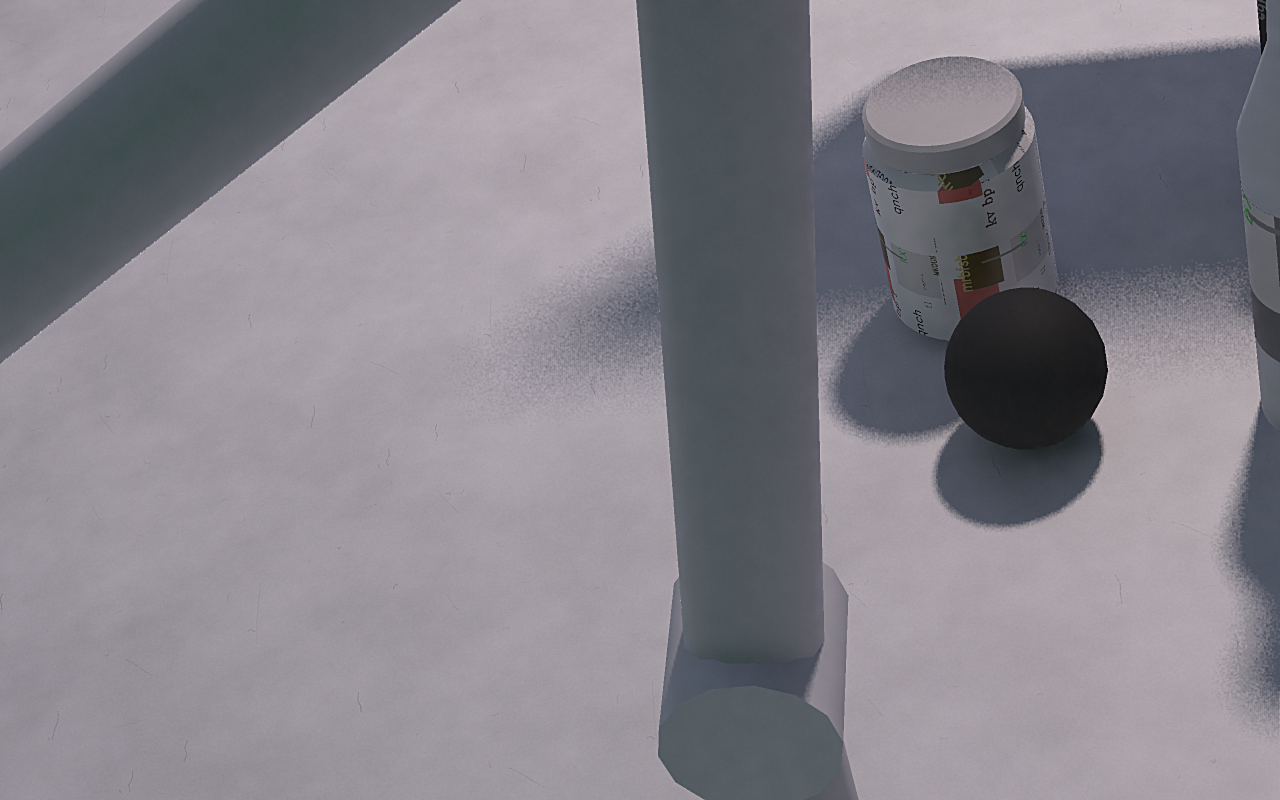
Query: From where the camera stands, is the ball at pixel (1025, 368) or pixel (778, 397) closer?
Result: Pixel (778, 397).
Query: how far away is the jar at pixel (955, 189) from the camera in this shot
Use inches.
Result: 43 in.
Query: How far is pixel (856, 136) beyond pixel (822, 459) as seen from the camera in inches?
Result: 7 in.
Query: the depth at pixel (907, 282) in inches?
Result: 45 in.
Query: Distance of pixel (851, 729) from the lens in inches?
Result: 40 in.
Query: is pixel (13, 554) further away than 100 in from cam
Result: No.
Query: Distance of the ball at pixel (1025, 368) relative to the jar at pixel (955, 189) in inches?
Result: 4 in.
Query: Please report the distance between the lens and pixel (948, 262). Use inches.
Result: 44 in.
